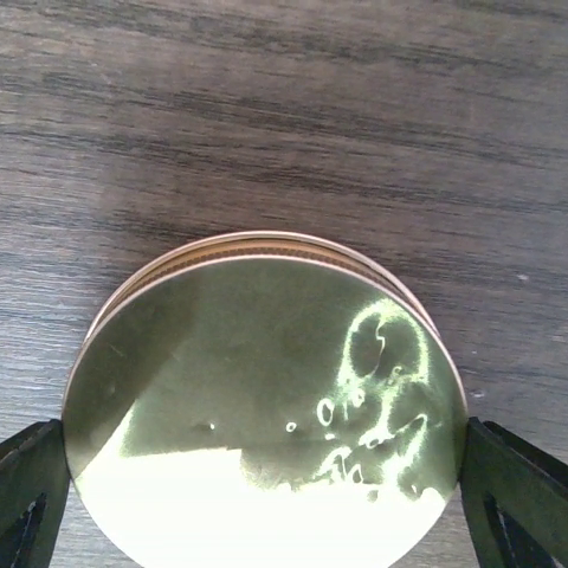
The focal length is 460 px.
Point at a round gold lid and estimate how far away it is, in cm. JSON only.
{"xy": [264, 405], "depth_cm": 8.8}
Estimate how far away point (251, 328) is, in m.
0.084
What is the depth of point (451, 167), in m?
0.089
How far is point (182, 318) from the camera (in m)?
0.084
